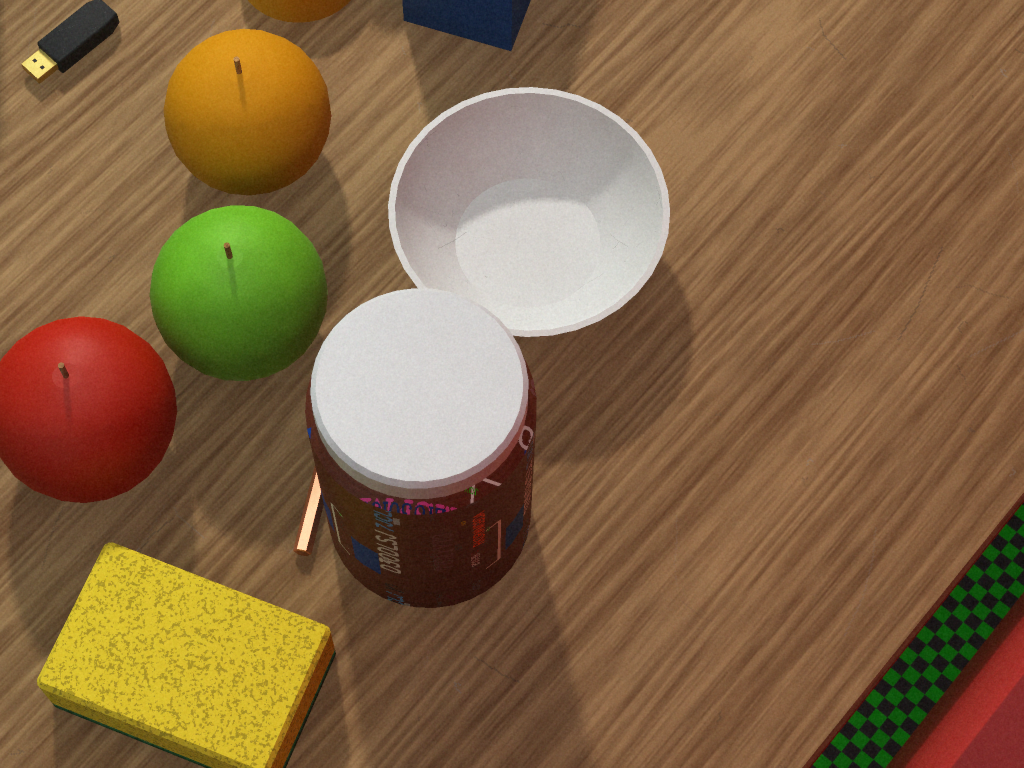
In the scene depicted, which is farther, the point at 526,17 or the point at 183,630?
the point at 526,17

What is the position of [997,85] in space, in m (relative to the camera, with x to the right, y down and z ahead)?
(0.228, -0.140, 0.946)

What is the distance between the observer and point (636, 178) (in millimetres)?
896

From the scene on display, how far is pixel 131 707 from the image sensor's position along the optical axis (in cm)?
79.0

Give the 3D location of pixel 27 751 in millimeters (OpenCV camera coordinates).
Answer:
(-197, 149, 817)

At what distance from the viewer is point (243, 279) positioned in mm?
826

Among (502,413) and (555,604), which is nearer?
(502,413)

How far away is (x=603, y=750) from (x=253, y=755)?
14.3 cm

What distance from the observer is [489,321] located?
73.8cm

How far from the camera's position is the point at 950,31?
3.141ft

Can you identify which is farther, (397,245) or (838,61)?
(838,61)

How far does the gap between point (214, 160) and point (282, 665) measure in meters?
0.224

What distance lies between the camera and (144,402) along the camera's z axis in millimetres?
814

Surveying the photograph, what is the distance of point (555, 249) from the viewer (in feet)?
2.969

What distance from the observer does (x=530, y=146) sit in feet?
3.002

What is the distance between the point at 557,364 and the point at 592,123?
0.363 ft

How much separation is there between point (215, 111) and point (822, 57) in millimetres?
290
